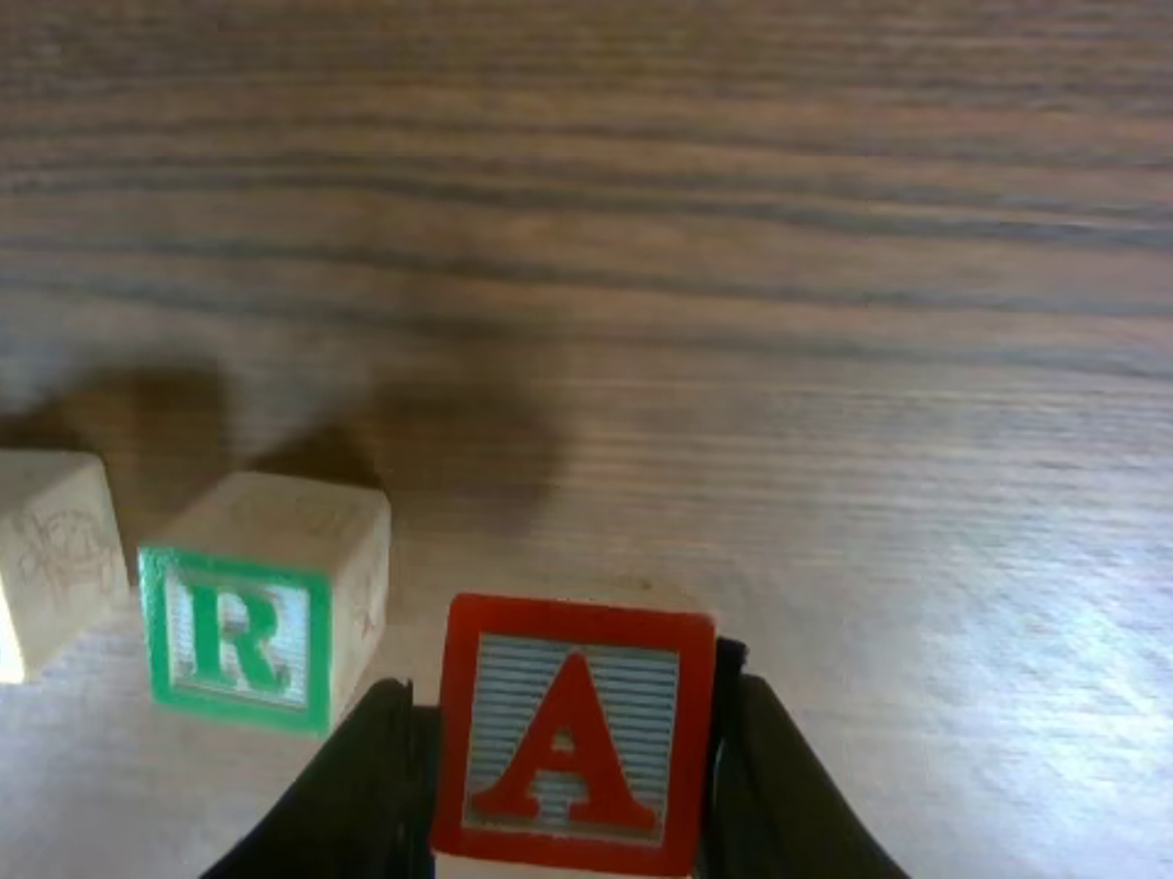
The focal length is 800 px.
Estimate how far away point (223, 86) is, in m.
0.119
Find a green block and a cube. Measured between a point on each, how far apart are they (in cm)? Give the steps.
Green block: pixel (233, 611), depth ≈ 11.3 cm
Cube: pixel (267, 565), depth ≈ 11.3 cm
Difference across the image ≈ 0.8 cm
Depth difference = 11.3 - 11.3 = 0.0 cm
Distance = sqrt(difference across the image^2 + depth difference^2) = sqrt(0.8^2 + 0.0^2) = 0.8 cm
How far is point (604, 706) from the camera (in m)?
0.086
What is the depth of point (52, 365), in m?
0.137
